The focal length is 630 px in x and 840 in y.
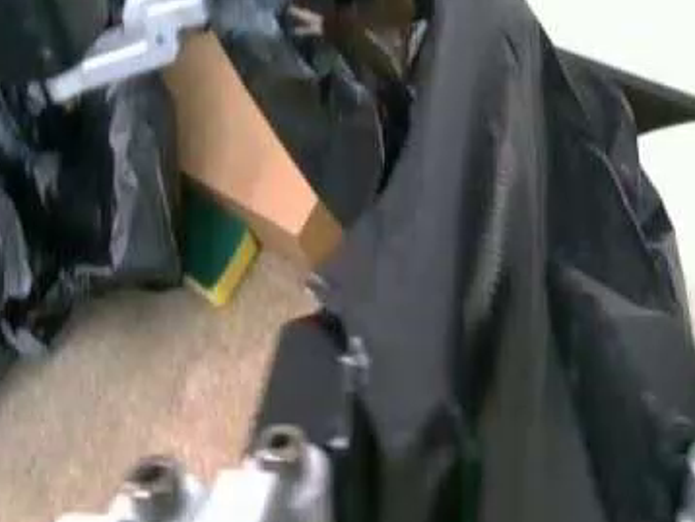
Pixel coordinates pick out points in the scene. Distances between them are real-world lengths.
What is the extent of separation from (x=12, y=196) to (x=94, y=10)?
1.657 feet

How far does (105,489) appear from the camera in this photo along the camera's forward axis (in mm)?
605

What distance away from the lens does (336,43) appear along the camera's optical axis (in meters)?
0.22

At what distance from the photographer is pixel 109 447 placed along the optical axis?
0.63 meters

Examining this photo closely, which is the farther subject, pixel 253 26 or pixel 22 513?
pixel 22 513

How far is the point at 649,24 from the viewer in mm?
527

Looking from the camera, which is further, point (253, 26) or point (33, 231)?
point (33, 231)

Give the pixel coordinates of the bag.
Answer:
(501,363)

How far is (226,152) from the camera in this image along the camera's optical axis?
27.36 inches

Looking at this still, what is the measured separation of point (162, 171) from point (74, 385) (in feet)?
0.65

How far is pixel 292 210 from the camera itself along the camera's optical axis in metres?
0.63

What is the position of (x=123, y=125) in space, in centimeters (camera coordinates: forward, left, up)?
(64.0, 21.8, 9.9)

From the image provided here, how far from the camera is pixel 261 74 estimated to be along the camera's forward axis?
216 millimetres

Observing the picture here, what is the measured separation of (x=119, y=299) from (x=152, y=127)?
0.538 ft

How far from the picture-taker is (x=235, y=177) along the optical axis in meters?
0.67

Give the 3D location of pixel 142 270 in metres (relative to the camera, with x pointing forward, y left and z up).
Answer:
(0.619, 0.195, -0.008)

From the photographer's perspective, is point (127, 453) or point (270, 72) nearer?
point (270, 72)

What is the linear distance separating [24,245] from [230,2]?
0.51 m
